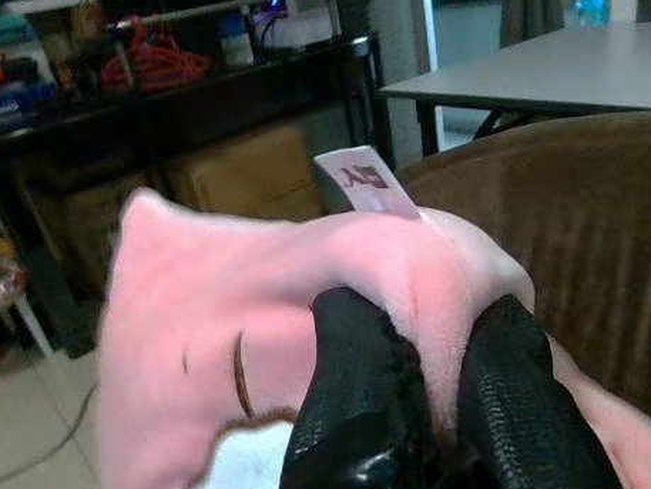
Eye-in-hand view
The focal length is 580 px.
How much distance lies between the pink fabric at pixel (204, 330) and pixel (362, 280), point to point in centimetres? About 5.9 cm
How much distance lies between pixel (604, 248) and pixel (241, 294), point to point in centimetres? About 58.7 cm
How much distance lies between pixel (188, 428) and pixel (448, 83), point to point in centimetres? About 99.0 cm
How much distance lies between pixel (197, 228) and pixel (259, 464), point to point in centimetres? About 10.1 cm
pixel (604, 248) further from lens than the pink fabric at pixel (204, 330)
Answer yes or no. Yes
Tell me the distance between the camera and pixel (197, 228). (Unit: centimetres) About 19.5 cm
Along the viewing direction, how far away is pixel (448, 83) in centimetres? About 103.1 cm
Work out whether pixel (188, 428) or pixel (362, 280) is the more distant one. Pixel (188, 428)
